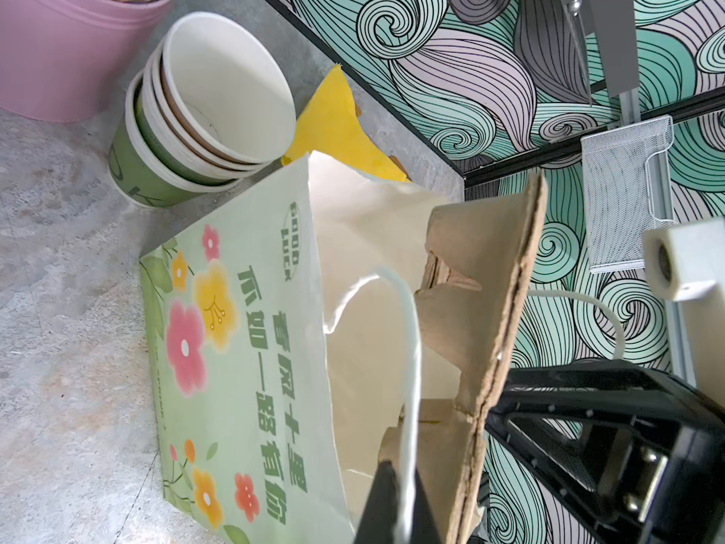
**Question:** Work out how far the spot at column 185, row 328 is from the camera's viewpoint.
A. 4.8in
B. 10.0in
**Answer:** B

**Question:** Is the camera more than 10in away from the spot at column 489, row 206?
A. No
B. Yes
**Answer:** A

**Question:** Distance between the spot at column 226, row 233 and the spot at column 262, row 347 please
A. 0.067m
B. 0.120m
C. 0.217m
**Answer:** A

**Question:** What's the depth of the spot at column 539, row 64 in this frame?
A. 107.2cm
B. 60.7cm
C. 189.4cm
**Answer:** B

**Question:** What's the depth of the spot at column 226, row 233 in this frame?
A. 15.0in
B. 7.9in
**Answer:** B

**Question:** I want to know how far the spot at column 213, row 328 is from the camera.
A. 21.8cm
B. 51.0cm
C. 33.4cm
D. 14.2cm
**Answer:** A

